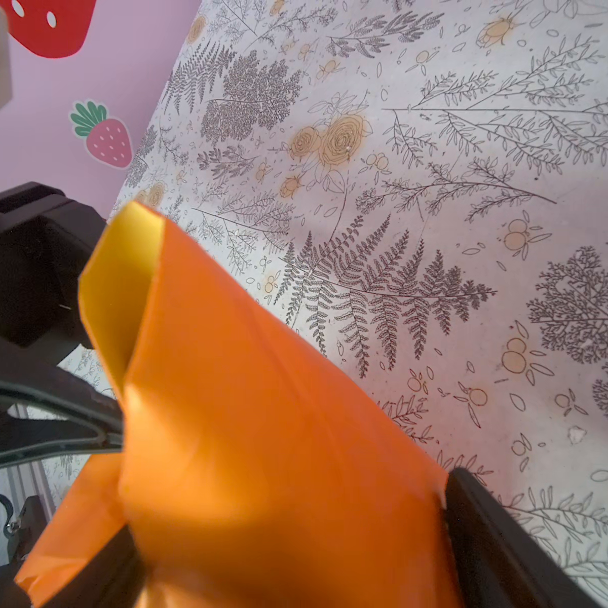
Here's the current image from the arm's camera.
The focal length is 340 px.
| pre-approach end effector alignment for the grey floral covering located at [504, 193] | 10.3cm right / 5.1cm up. |
